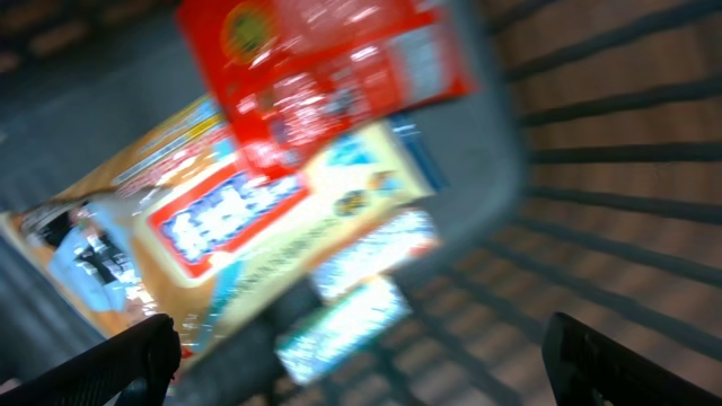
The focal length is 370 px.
Question: If one person said the red pack is left of the packet located at <176, 237> and another said the packet located at <176, 237> is left of the red pack, which claim would be right, the second claim or the first claim?
Answer: The second claim

Question: Shove the packet located at <176, 237> away from the red pack: does it go right or left in this picture?
Answer: Left

